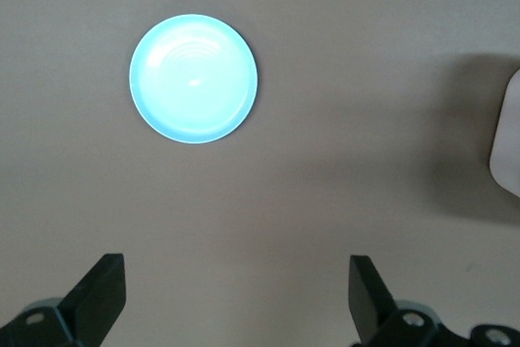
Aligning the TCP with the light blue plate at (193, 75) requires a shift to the left.
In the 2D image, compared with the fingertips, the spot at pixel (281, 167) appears higher.
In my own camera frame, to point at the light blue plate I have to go up.
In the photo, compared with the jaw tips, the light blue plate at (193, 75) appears higher.
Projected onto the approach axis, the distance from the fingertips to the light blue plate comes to 16 in.
